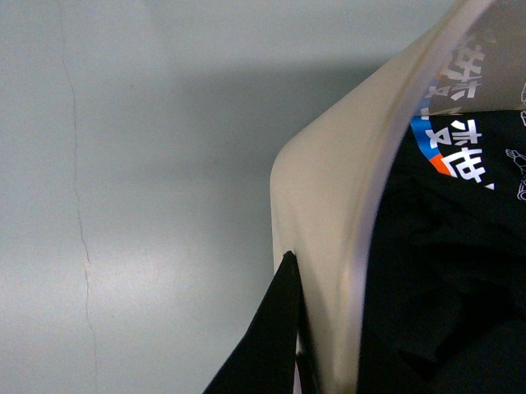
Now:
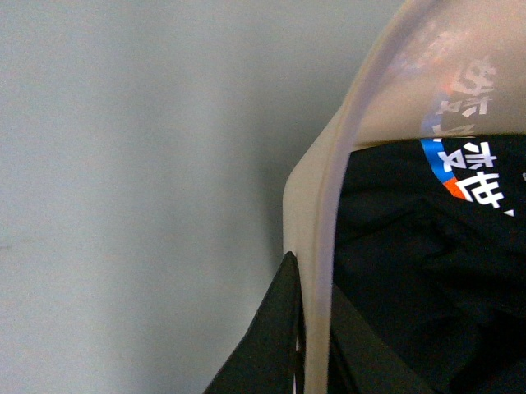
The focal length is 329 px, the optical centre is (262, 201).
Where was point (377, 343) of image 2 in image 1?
on the gripper
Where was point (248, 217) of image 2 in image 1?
[224, 100]
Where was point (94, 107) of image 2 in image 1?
out of view
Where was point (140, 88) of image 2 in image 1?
out of view
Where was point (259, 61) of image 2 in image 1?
out of view
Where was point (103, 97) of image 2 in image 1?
out of view
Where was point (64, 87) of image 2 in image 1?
out of view
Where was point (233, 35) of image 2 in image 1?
out of view
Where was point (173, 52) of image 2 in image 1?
out of view
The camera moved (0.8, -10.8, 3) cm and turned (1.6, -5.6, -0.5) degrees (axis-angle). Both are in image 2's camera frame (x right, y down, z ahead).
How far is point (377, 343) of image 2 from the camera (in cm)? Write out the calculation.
Same point in image 1: it moves with the camera, so can't triangulate
Depth: about 6.6 cm
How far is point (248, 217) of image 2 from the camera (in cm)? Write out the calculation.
Same point in image 1: (224, 100)
Lens distortion: small
Corrected for the turn = (224, 100) rotated by (-1.6, 5.6, 0.5) degrees = (257, 110)
Parallax in y = 110 - 217 = -107 px
Pixels from centre = 110 - 201 = -91 px
Depth = (focal length * move down - pixels from centre * move ahead) / parallax = (329 * (-10.8) - (-91) * 3) / (-107) = (-3553.2 - (-273)) / (-107) = -3280.2 / (-107) = 30.7 cm
